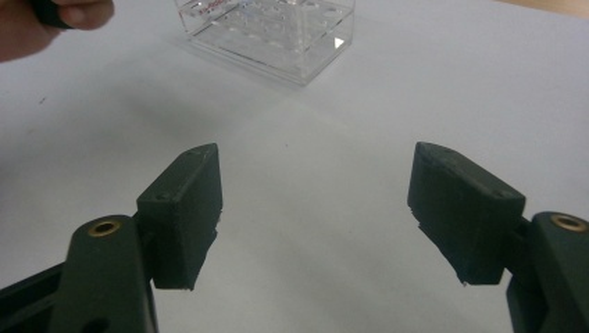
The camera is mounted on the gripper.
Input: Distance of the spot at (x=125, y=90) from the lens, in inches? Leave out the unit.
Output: 10.7
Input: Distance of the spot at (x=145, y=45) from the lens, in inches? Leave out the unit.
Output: 12.6
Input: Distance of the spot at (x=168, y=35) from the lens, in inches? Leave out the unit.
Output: 13.0
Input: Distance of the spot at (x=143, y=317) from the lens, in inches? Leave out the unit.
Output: 1.9
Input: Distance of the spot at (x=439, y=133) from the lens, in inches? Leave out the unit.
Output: 8.4
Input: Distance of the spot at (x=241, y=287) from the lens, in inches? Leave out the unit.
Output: 6.3
